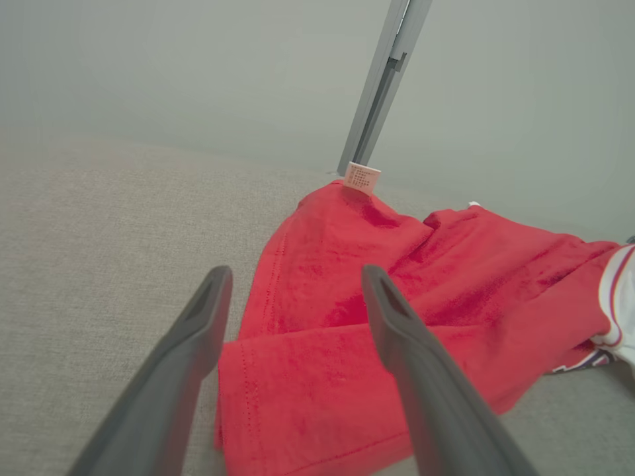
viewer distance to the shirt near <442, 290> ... 0.241 m
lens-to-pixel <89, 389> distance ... 0.151 m
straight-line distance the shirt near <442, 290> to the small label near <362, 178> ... 0.104 m
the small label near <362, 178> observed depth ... 0.265 m
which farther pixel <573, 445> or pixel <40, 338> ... Pixel <573, 445>
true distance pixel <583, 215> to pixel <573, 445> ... 0.968 m
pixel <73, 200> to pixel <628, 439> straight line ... 0.435 m
